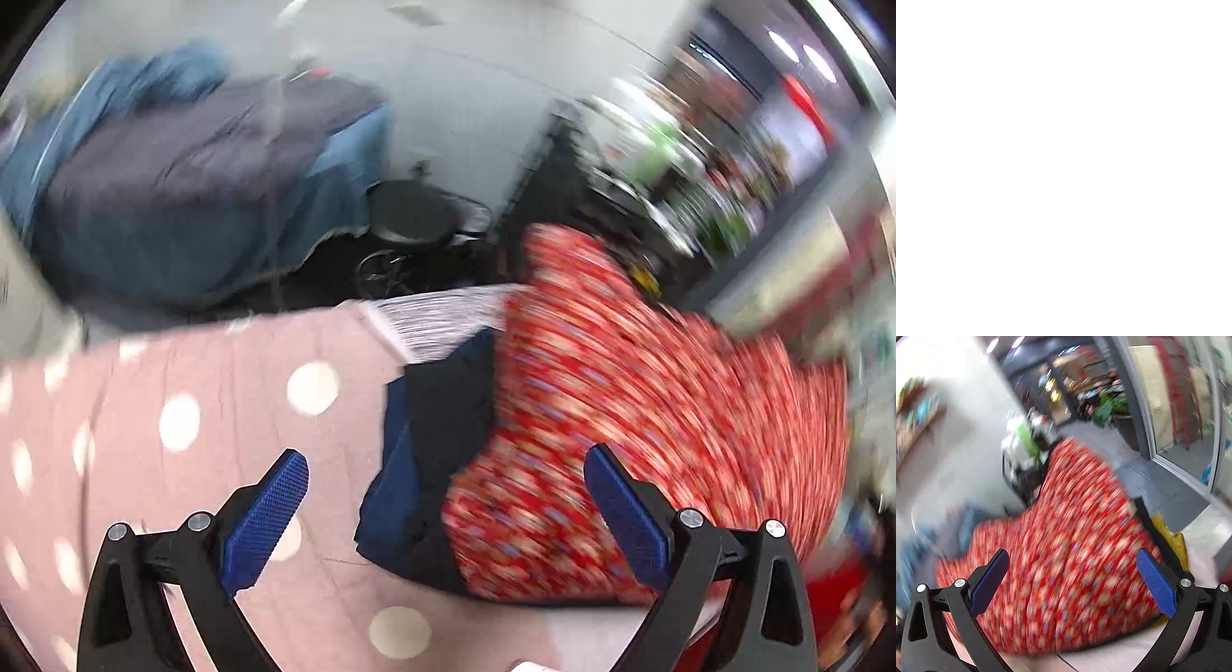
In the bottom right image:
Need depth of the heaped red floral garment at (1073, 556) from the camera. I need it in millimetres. 157 millimetres
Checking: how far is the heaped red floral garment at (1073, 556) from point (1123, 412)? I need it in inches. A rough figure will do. 84 inches
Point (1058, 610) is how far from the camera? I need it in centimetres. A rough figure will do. 13 centimetres
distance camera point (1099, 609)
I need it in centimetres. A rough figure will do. 12 centimetres
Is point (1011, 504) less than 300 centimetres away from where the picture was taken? yes
